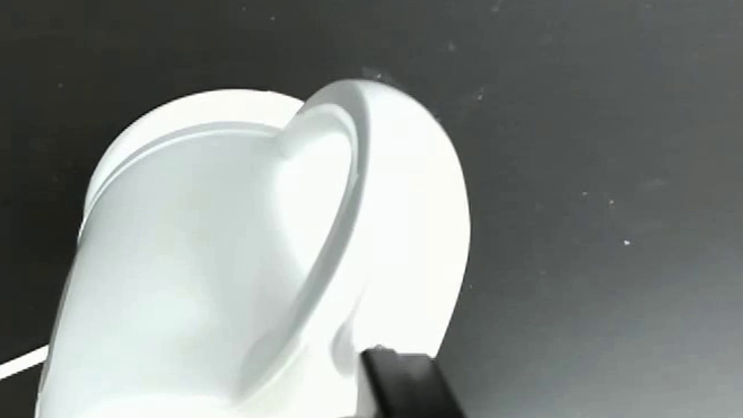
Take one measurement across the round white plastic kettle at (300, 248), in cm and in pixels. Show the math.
Physical size ≈ 13.1 cm
Opposite edges: (50, 354), (462, 180)
Size in pixels = √((462 - 50)² + (354 - 180)²) = 447 px
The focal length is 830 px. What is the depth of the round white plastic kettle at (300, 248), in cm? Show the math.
Depth = focal length · physical size / size in pixels = 830 · 13.1 / 447 = 24.3 cm
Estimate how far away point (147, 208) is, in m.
0.285
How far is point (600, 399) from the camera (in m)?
0.451
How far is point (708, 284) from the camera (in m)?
0.403
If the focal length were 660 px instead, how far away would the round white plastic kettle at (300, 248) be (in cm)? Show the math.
Depth = focal length · physical size / size in pixels = 660 · 13.1 / 447 = 19.3 cm
